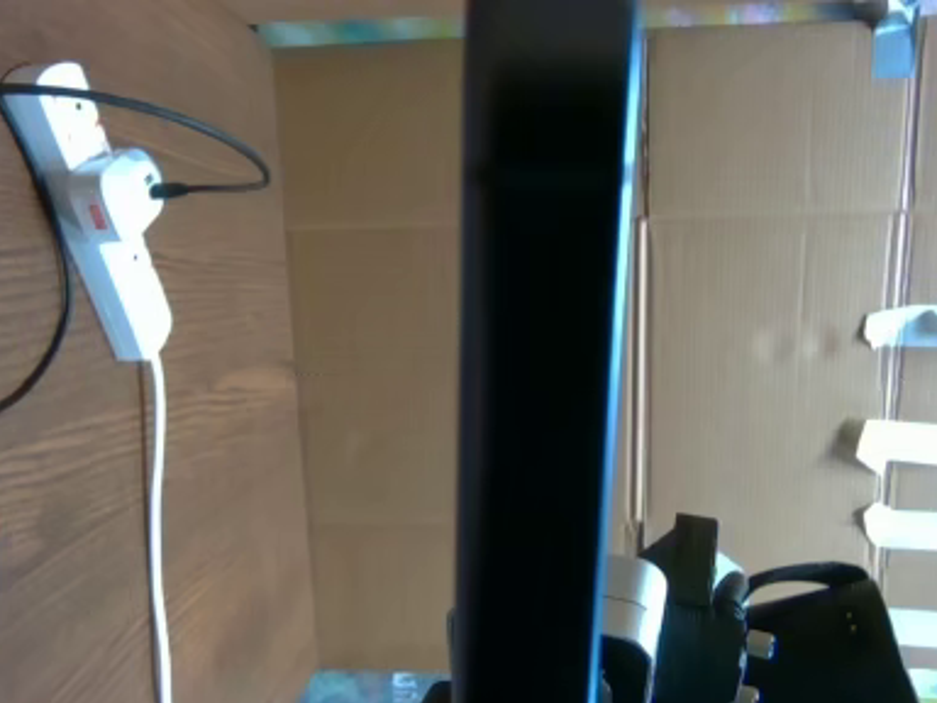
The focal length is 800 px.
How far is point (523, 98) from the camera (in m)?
0.05
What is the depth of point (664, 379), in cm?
100.9
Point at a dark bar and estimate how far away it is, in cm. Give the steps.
Location: (542, 367)
Edges: (459, 437), (612, 440)
Size in pixels = √((612 − 459)² + (440 − 437)²) = 153 px
Real size ≈ 1.0 cm
Depth = focal length × real size ÷ size in pixels = 800 × 1.0 ÷ 153 = 5.2 cm
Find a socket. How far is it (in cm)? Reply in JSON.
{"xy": [103, 233], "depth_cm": 51.5}
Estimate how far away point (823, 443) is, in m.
1.01
